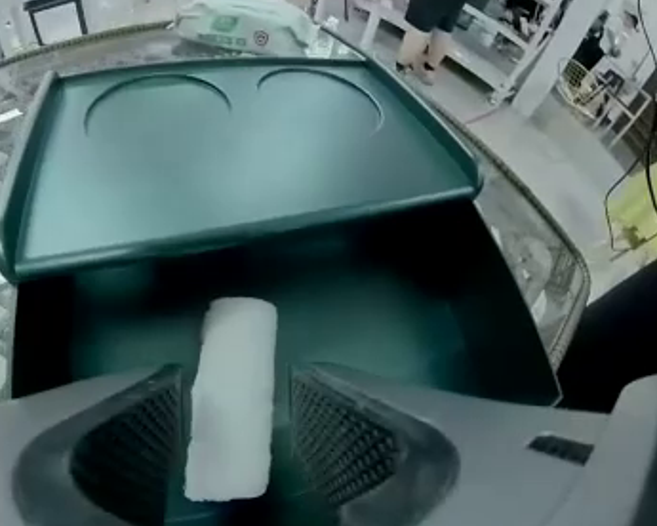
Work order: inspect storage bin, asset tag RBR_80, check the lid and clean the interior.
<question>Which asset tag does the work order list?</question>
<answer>Asset tag RBR_80</answer>
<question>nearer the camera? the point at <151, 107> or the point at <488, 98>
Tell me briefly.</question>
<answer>Closer: the point at <151, 107></answer>
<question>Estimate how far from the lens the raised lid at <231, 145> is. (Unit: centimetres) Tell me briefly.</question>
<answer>12.7 cm, roughly.</answer>
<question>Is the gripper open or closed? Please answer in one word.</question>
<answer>Closed</answer>
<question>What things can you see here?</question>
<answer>I can see a dark green container with a tray-like top, a white cylindrical object, gripper fingers, a pale green and white package, a table, and a person's legs.</answer>
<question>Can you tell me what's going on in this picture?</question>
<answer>A gripper holds a white, roughly cylindrical object over a dark green container on a table, with a person's legs and some shelving in the background.</answer>
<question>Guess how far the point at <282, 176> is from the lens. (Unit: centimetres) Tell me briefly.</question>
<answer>Approximately 12.8 cm.</answer>
